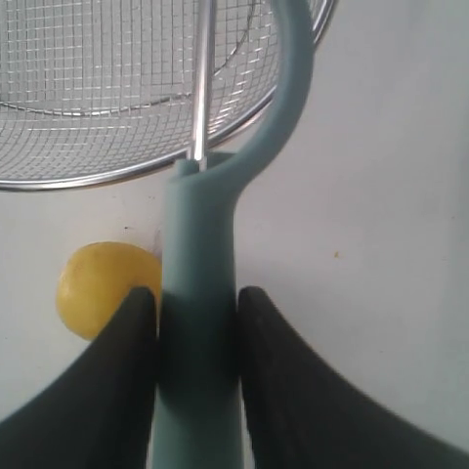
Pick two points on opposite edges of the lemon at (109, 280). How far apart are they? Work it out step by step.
Actual size ≈ 6.0 cm
Edge pixels: (58, 309), (154, 256)
Size in the image = √((154 - 58)² + (309 - 256)²) = 110 px
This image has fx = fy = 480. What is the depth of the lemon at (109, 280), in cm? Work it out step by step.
Distance = focal length · actual size / size in the image = 480 · 6.0 / 110 = 26.2 cm
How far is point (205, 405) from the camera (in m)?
0.103
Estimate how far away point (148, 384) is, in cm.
10.2
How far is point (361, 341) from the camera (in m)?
0.263
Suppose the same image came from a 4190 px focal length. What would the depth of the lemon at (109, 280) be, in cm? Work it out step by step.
Distance = focal length · actual size / size in the image = 4190 · 6.0 / 110 = 228.5 cm
